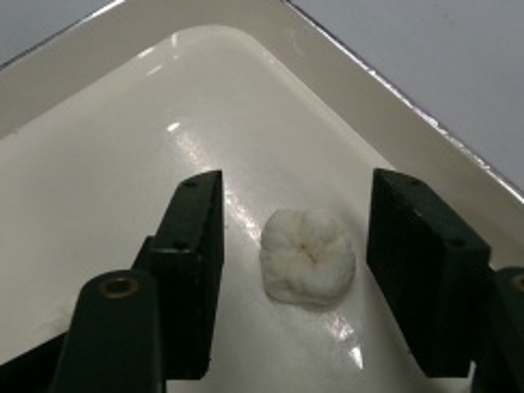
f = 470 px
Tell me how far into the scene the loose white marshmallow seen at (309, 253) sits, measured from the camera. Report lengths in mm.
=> ~109 millimeters
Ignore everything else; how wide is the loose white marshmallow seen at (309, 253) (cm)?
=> ~2.3 centimeters
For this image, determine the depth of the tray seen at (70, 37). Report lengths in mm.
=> ~144 millimeters
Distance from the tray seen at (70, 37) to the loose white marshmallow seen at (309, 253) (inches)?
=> ~3.9 inches
